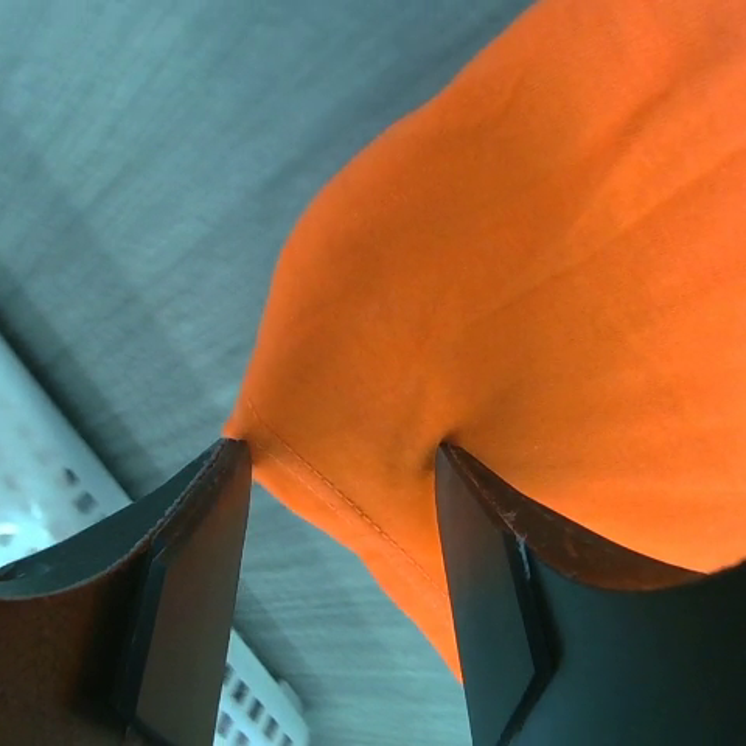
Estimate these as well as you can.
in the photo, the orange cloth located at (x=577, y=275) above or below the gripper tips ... above
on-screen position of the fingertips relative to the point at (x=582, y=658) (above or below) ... above
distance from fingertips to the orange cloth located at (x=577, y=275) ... 7 centimetres
